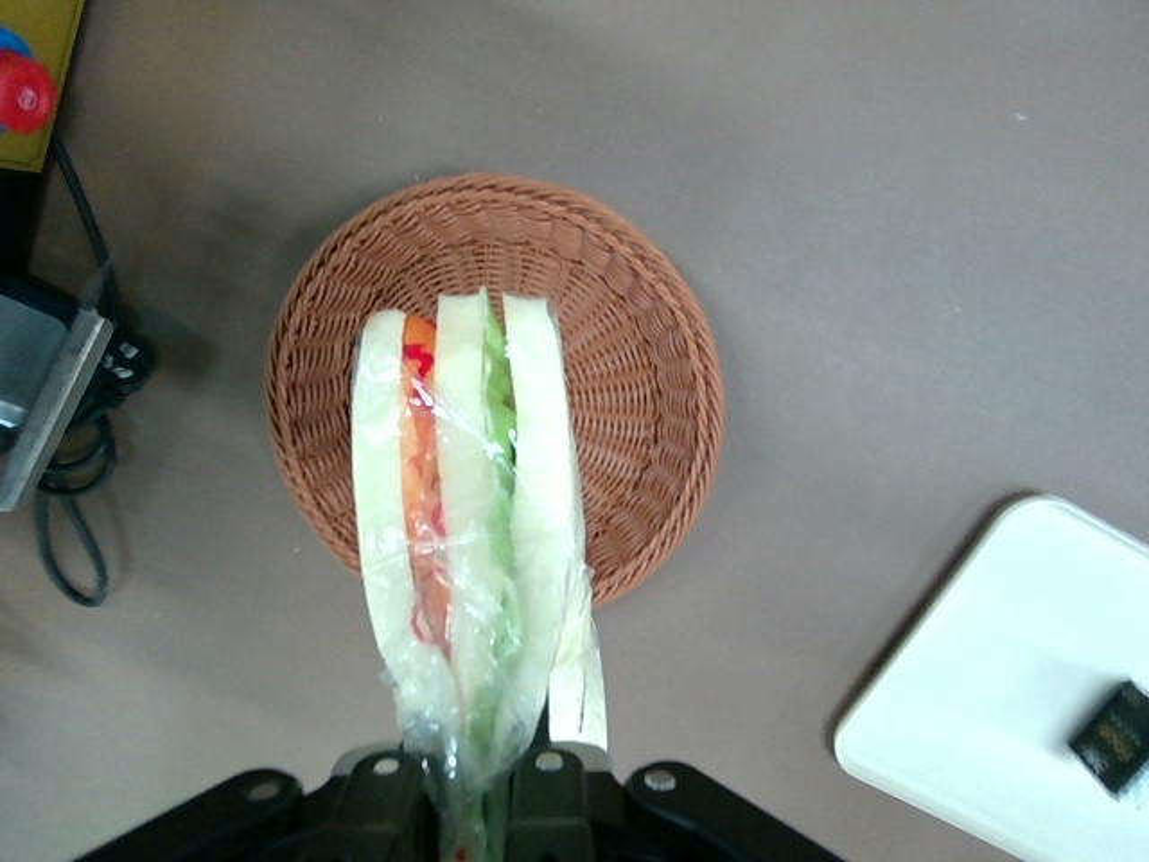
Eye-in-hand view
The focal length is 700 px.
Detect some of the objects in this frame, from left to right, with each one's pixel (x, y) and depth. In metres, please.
1. brown wicker basket: [645, 387]; 0.476 m
2. white tray: [972, 717]; 0.548 m

